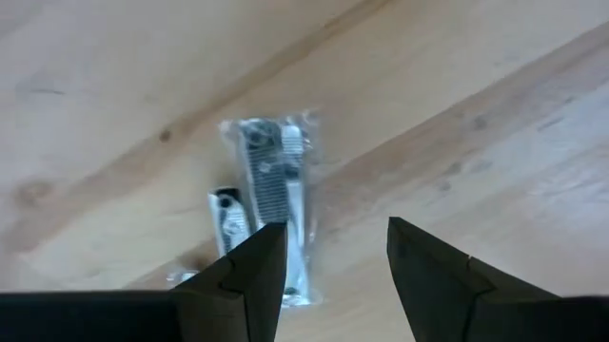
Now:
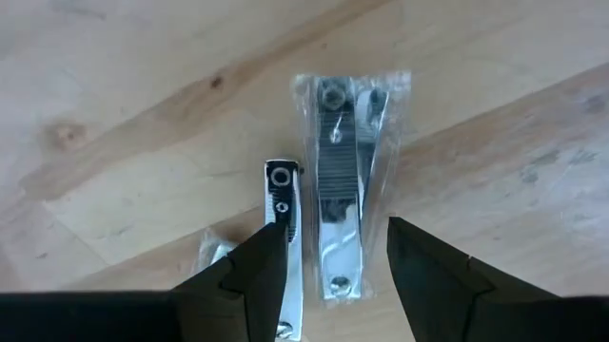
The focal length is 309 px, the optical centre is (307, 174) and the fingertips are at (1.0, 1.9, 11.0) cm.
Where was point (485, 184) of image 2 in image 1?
[408, 196]
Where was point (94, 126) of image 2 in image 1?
[62, 183]
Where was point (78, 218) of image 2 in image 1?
[54, 266]
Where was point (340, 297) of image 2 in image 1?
[290, 306]
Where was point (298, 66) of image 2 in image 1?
[234, 115]
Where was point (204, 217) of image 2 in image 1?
[167, 251]
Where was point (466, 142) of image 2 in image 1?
[385, 164]
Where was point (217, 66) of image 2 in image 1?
[163, 122]
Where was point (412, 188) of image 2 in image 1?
[348, 205]
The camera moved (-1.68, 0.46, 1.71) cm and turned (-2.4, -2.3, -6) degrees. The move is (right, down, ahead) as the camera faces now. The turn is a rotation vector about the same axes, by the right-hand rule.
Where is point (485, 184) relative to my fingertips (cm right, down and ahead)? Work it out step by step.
Match in image 1: (408, 196)
Lens distortion: small
Without the rotation = (408, 196) rotated by (2.4, 2.3, 6) degrees = (419, 194)
Disparity in x = 419 - 485 = -66 px
Pixels from centre = 419 - 307 = 112 px
Depth = (focal length * move right - pixels from centre * move ahead) / disparity = (309 * (-1.68) - 112 * 1.71) / (-66) = (-519.12 - 191.52) / (-66) = -710.64 / (-66) = 10.8 cm
Right of the camera = (x - centre x) * depth / focal length = (485 - 307) * 10.8 / 309 = 6.2 cm
Down from the camera = (y - centre y) * depth / focal length = (184 - 174) * 10.8 / 309 = 0.3 cm
From the fingertips = (right, down, depth) - fingertips = (6.2, 0.3, 10.8) - (1.0, 1.9, 11.0) = (5.2, -1.6, -0.2) cm
Between the fingers? no
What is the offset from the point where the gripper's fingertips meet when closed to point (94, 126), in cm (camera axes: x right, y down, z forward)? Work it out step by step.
Match in image 1: (62, 183)
Lens distortion: small
Without the rotation = (62, 183) rotated by (2.4, 2.3, 6) degrees = (82, 146)
Disparity in y = 146 - 126 = 20 px
Pixels from centre = 146 - 174 = -28 px
Depth = (focal length * move down - pixels from centre * move ahead) / disparity = (309 * 0.46 - (-28) * 1.71) / 20 = (142.14 - (-47.88)) / 20 = 190.02 / 20 = 9.5 cm
Right of the camera = (x - centre x) * depth / focal length = (94 - 307) * 9.5 / 309 = -6.5 cm
Down from the camera = (y - centre y) * depth / focal length = (126 - 174) * 9.5 / 309 = -1.5 cm
From the fingertips = (right, down, depth) - fingertips = (-6.5, -1.5, 9.5) - (1.0, 1.9, 11.0) = (-7.5, -3.4, -1.5) cm
Between the fingers? no
